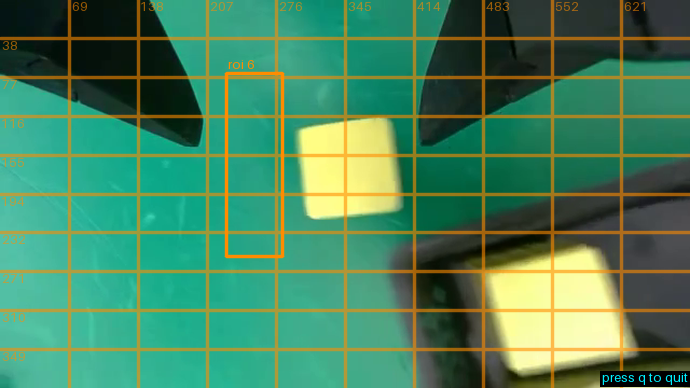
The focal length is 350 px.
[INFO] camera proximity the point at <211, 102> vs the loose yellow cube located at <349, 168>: The loose yellow cube located at <349, 168>
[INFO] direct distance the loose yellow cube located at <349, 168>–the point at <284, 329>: 2.9 inches
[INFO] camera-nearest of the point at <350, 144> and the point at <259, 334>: The point at <350, 144>
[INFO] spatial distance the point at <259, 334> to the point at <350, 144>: 3.3 inches
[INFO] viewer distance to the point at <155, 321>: 5.5 inches
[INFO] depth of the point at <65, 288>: 5.8 inches
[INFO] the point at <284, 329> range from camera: 5.1 inches
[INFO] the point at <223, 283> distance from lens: 5.3 inches
